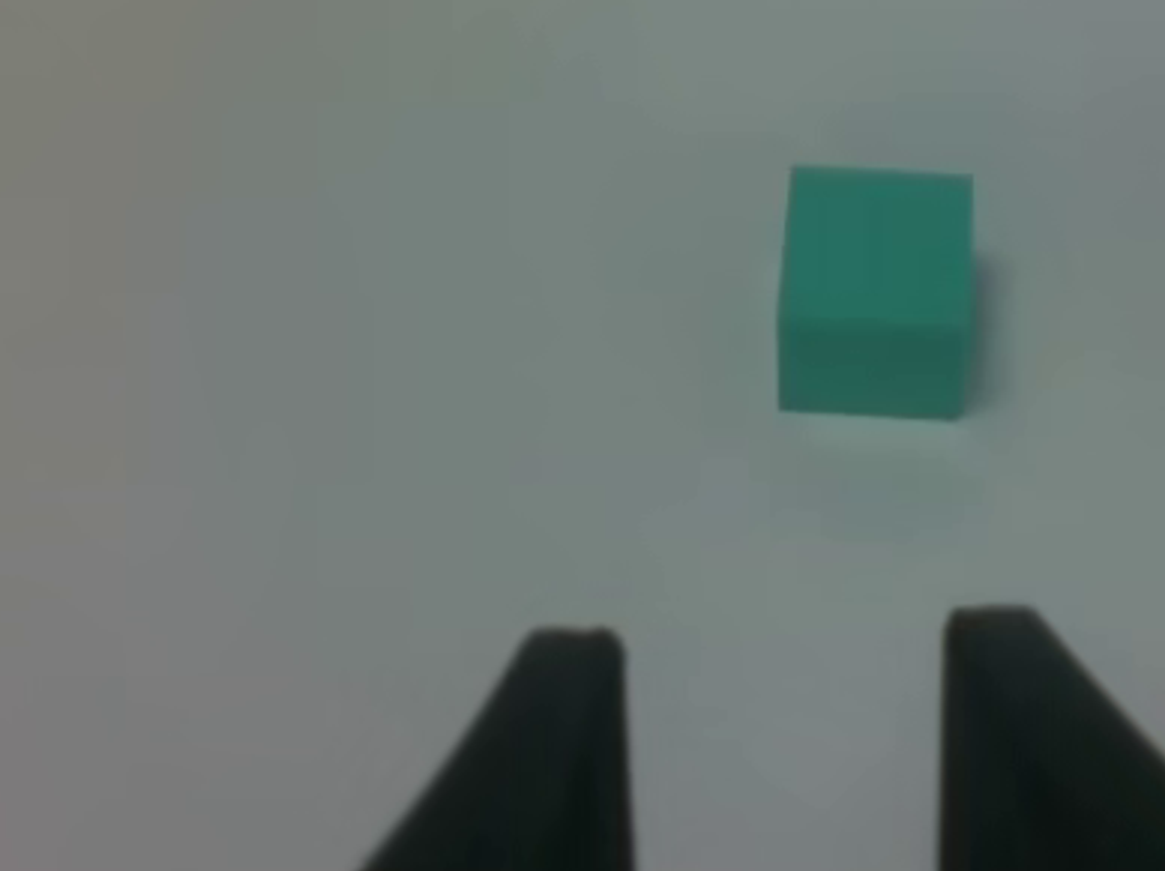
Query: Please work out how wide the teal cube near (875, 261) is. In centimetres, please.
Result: Approximately 3.9 cm.
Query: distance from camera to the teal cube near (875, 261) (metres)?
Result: Looks like 0.384 m.
